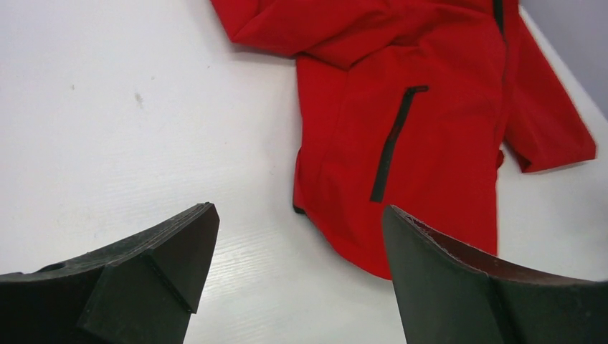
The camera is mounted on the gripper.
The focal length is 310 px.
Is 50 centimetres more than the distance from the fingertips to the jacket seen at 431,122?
yes
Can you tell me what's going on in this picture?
A red garment-like piece with black strips lies on a white surface, with two black gripper fingers reaching in from the bottom edge.
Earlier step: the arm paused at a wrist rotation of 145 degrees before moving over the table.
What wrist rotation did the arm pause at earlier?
It paused at a wrist rotation of 145 degrees.
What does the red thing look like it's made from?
Fabric
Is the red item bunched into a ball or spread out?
Mostly spread out
